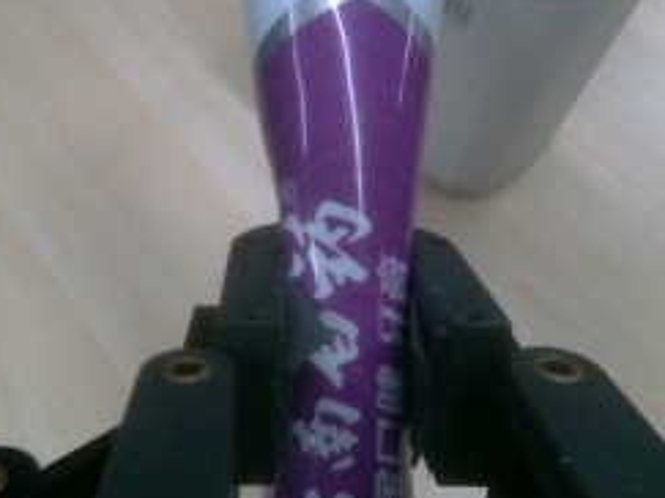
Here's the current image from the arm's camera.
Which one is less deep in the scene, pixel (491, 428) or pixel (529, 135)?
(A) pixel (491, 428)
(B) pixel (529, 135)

(A)

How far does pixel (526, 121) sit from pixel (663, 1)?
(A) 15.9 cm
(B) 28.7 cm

(A)

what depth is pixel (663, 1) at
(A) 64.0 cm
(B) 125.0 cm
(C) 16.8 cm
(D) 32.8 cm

(D)

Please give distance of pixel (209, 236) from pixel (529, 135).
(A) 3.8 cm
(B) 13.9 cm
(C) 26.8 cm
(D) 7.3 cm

(B)

